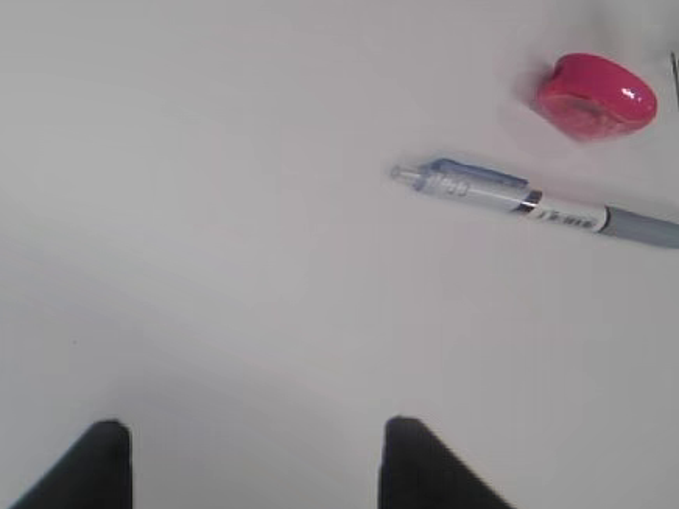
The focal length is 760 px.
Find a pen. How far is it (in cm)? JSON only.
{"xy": [545, 206], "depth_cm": 31.8}
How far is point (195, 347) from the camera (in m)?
0.301
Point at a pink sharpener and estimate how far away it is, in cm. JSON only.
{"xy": [595, 94], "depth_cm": 29.6}
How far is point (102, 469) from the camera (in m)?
0.100
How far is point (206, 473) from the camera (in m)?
0.306
